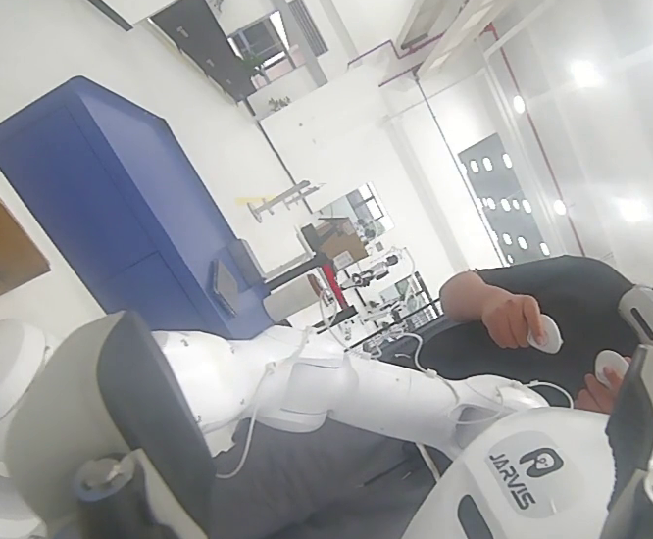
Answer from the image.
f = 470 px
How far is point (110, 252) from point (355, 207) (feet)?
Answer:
19.5 feet
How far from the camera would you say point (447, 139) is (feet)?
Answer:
22.3 feet
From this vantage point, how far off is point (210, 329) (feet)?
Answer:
2.9 feet
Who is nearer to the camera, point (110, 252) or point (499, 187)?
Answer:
Point (110, 252)
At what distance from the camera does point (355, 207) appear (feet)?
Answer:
22.1 feet
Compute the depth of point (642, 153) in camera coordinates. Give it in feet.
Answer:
15.8 feet
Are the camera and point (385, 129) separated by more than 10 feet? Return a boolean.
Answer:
True
